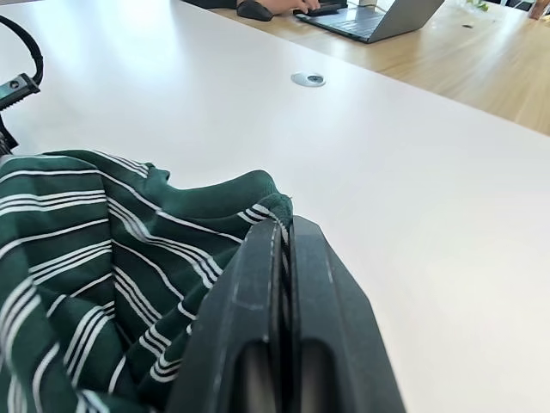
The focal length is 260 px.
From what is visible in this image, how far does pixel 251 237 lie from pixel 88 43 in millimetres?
625

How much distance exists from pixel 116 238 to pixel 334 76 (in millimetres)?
452

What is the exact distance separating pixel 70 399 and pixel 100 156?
5.43 inches

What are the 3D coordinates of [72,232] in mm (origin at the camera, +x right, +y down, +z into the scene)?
(-109, 9, 138)

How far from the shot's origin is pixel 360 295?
6.3 centimetres

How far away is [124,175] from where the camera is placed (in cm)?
16.7

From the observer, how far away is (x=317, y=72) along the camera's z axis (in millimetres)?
468

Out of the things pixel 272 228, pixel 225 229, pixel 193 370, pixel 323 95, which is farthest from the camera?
pixel 323 95

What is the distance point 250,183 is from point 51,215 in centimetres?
11.2

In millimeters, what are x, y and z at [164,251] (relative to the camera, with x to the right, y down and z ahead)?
(-59, 18, 135)

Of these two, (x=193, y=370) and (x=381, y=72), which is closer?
(x=193, y=370)

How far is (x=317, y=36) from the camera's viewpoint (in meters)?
0.628

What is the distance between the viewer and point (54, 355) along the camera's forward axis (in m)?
0.099

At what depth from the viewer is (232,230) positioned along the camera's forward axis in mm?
120

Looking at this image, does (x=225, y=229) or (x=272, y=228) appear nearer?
(x=272, y=228)

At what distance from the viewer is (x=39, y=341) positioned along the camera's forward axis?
0.098 m

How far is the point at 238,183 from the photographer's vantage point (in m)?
0.118

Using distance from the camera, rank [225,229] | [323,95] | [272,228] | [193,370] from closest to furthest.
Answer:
[193,370] < [272,228] < [225,229] < [323,95]

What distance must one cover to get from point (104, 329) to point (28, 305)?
0.097 ft

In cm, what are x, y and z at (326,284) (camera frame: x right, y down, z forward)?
(1.2, 1.7, 6.4)

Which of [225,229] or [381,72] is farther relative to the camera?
[381,72]

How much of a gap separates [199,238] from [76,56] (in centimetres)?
52.0

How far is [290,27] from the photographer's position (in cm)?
67.0
